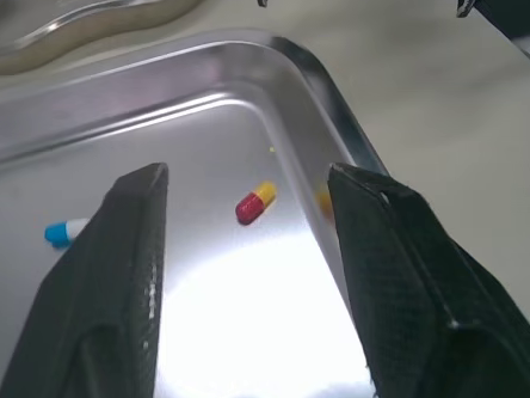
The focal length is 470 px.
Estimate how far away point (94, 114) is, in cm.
22.7
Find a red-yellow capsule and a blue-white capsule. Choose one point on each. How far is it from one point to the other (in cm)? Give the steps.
Red-yellow capsule: at (259, 199), depth ≈ 18.9 cm
Blue-white capsule: at (60, 233), depth ≈ 19.3 cm
Gap in the image plane ≈ 8.3 cm
Depth gap = 19.3 - 18.9 = 0.4 cm
Straight-line distance = √(gap in the image plane² + depth gap²) = √(8.3² + 0.4²) = 8.3 cm
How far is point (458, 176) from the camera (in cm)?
18.3
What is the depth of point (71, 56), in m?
0.266
